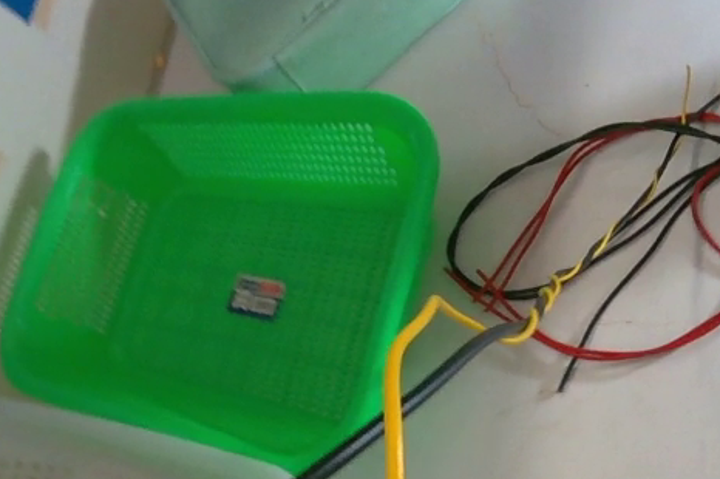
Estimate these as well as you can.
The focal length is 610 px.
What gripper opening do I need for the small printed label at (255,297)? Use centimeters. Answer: 3.4 cm.
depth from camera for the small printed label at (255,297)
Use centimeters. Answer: 52.7 cm.
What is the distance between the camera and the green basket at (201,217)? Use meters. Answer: 0.584 m.
